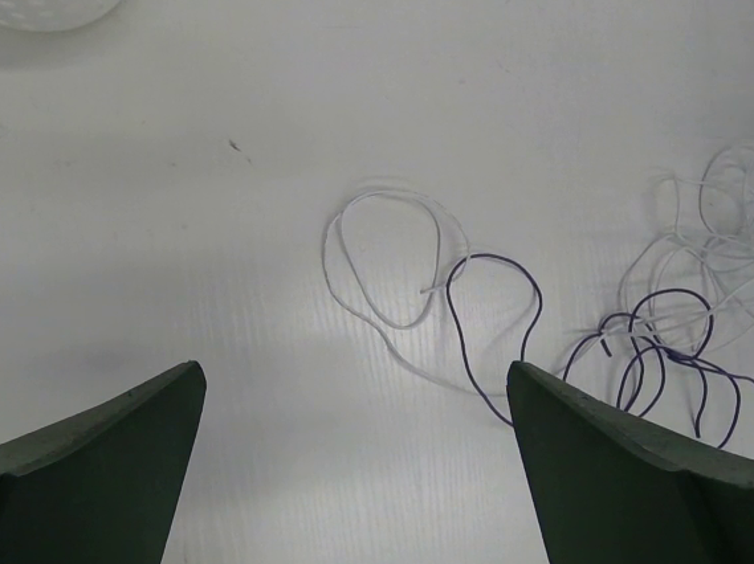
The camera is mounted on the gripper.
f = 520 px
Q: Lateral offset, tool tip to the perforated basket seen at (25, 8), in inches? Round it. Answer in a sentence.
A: Relative to the jaws, the side-to-side position of the perforated basket seen at (25, 8) is 6 in left.
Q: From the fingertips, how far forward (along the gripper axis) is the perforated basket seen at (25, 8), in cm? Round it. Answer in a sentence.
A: The axial distance from the jaws to the perforated basket seen at (25, 8) is 19 cm.
